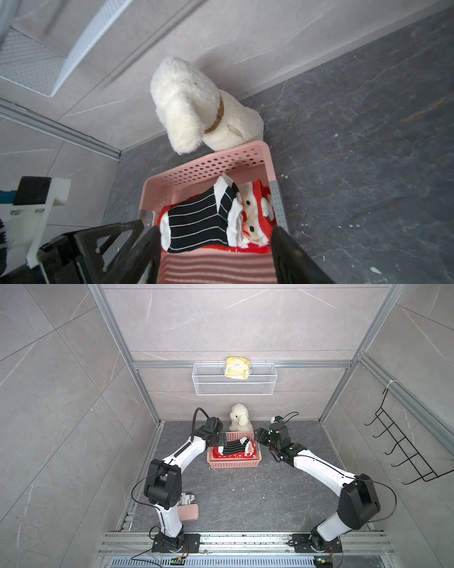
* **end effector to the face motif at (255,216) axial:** 0.101 m
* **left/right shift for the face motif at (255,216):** Right 0.052 m
